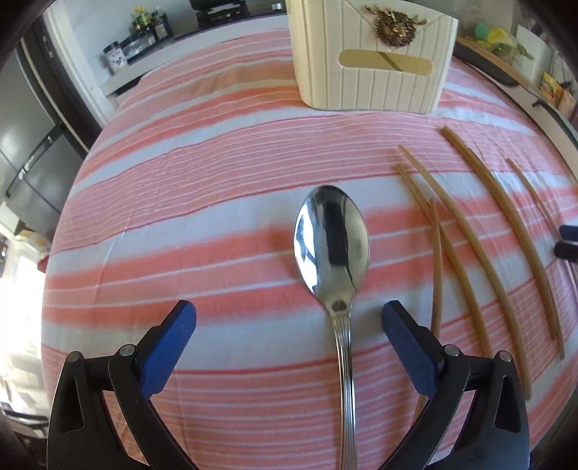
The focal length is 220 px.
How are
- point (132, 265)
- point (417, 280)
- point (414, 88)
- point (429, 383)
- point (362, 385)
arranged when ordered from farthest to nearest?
point (414, 88), point (132, 265), point (417, 280), point (362, 385), point (429, 383)

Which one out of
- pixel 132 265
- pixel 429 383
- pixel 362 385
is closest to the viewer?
pixel 429 383

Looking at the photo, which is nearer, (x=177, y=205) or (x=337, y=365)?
(x=337, y=365)

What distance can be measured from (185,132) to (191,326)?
0.19 metres

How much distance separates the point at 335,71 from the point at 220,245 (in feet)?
0.57

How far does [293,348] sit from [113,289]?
13.7 cm

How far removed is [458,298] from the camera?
0.10 m

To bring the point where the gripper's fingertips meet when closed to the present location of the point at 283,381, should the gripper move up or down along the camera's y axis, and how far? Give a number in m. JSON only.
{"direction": "down", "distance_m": 0.037}

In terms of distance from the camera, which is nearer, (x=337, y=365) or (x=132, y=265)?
(x=337, y=365)

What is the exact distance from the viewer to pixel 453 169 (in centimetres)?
14.5

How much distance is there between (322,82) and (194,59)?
0.42 meters

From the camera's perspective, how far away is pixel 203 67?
304mm

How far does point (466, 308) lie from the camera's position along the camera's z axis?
0.10m

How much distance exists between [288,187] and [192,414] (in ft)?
0.51

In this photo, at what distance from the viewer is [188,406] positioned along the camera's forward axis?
0.09m

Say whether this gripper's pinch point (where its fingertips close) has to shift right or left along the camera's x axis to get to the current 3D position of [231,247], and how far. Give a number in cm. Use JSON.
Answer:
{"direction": "left", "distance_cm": 3.4}

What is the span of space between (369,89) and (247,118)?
120mm

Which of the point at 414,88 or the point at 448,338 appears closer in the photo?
the point at 448,338

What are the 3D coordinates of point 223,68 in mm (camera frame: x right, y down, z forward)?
(-106, -283, 280)

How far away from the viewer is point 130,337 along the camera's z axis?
11.1 cm

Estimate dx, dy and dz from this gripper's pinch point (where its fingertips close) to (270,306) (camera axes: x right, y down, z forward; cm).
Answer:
(-0.9, 0.1, -1.6)

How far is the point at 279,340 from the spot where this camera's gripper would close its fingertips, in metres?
0.03

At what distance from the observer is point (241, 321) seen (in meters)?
0.11

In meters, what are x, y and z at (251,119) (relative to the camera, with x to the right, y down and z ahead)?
(-0.034, -0.115, 0.191)

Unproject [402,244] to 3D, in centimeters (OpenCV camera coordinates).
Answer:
(6.9, 0.3, 12.2)

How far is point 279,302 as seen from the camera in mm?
115

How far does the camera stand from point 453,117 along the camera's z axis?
0.588 feet
